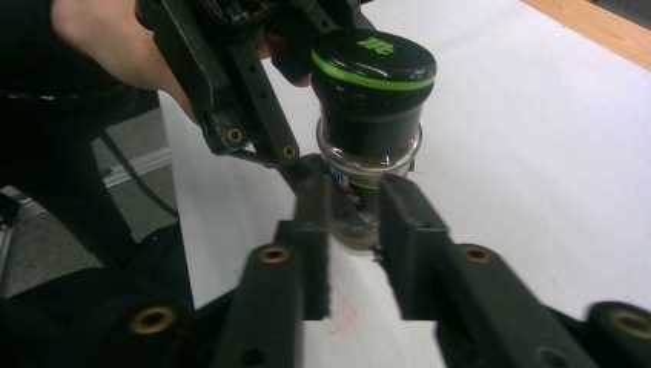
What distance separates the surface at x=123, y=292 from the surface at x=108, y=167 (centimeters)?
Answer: 120.4 cm
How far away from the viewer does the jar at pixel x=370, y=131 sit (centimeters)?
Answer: 11.5 cm
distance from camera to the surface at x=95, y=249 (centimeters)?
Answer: 48.3 cm
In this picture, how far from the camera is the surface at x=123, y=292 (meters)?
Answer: 0.337 m
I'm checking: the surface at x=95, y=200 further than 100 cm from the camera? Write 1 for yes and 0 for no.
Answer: 0
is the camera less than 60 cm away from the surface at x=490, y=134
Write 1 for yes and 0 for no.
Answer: 1
